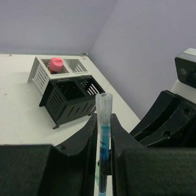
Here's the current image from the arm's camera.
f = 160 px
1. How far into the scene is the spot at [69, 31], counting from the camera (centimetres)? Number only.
84.0
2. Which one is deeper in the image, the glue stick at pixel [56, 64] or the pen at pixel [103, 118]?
glue stick
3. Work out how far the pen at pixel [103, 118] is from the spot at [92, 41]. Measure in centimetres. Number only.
94.1
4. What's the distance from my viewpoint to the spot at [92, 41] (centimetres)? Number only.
100.4
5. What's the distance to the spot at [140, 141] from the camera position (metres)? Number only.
0.175
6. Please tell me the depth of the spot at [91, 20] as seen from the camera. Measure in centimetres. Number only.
86.2
